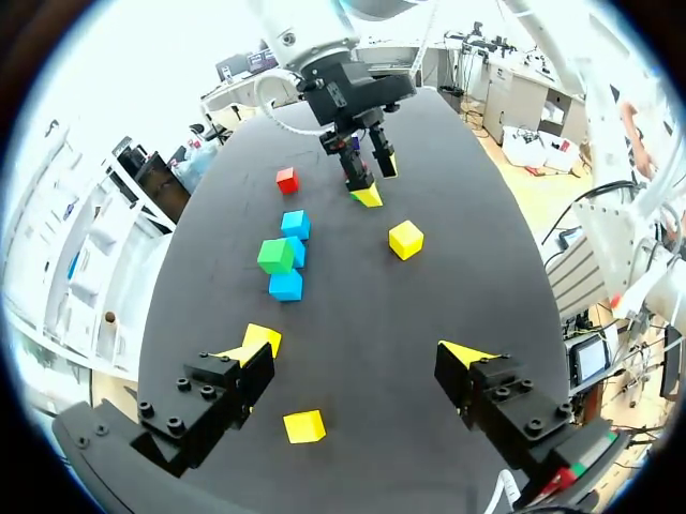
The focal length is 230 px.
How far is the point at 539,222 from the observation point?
1068 mm

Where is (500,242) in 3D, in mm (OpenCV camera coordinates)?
(202, -27, 264)

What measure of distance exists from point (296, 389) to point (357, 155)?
0.271m

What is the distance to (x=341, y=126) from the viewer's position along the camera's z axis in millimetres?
213

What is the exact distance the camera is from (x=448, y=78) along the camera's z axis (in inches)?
69.65

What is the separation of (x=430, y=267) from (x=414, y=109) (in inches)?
17.91

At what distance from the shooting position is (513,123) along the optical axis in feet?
4.082

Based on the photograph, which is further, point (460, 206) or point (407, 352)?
point (460, 206)

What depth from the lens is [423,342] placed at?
0.734ft

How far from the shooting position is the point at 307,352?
237 millimetres

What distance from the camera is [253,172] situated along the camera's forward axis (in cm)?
43.1

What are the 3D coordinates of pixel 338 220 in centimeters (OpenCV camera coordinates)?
(-2.2, -6.1, 32.2)

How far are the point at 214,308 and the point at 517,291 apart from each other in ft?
1.352

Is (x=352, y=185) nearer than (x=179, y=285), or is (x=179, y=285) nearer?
(x=352, y=185)

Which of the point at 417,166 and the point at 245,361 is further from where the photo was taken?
the point at 417,166

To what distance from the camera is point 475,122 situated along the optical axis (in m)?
1.705

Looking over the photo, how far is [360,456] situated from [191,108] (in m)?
3.191

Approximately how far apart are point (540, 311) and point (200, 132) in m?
2.562

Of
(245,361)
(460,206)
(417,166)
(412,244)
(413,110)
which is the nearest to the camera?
(245,361)

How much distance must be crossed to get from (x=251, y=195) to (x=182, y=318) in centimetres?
25.8

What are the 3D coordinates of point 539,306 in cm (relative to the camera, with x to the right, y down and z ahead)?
(23.6, 5.6, 21.1)

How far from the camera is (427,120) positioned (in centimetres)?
43.7

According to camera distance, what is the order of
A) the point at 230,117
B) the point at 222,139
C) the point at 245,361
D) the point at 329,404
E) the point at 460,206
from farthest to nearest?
the point at 222,139, the point at 230,117, the point at 460,206, the point at 329,404, the point at 245,361
